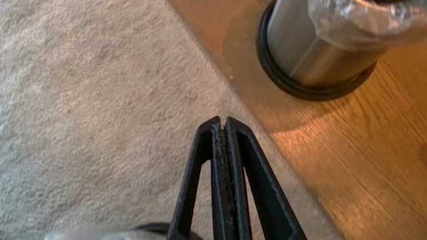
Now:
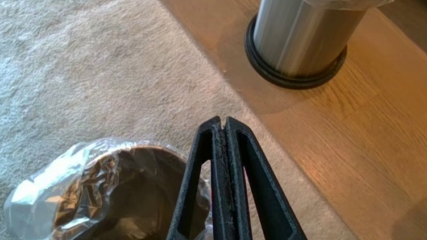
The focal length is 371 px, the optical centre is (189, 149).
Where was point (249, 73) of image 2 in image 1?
[260, 79]
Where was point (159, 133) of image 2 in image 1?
[155, 156]
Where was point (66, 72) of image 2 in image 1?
[44, 79]
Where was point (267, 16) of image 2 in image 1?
[286, 20]
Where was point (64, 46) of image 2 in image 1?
[40, 45]
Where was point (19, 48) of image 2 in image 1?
out of view
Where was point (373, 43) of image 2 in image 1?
hidden
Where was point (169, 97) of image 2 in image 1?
[165, 111]
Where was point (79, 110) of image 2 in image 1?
[62, 127]
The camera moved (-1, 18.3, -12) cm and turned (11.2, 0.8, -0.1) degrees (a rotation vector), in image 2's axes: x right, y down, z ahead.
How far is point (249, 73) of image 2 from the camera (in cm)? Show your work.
Same point in image 1: (260, 79)
Lens distortion: small
Without the rotation = (260, 79) rotated by (-11.2, -0.8, 0.1) degrees = (254, 153)
Disparity in y = 153 - 73 = 80 px
Pixels from centre = 153 - 149 = 4 px
Depth = (focal length × move down - pixels from centre × move ahead) / disparity = (371 × 18.3 - 4 × (-12)) / 80 = (6789.3 - (-48)) / 80 = 6837.3 / 80 = 85.5 cm
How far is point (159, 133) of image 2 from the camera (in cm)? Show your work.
Same point in image 1: (155, 156)
Lens distortion: small
Without the rotation = (155, 156) rotated by (-11.2, -0.8, 0.1) degrees = (149, 230)
Disparity in y = 230 - 133 = 97 px
Pixels from centre = 230 - 149 = 81 px
Depth = (focal length × move down - pixels from centre × move ahead) / disparity = (371 × 18.3 - 81 × (-12)) / 97 = (6789.3 - (-972)) / 97 = 7761.3 / 97 = 80.0 cm
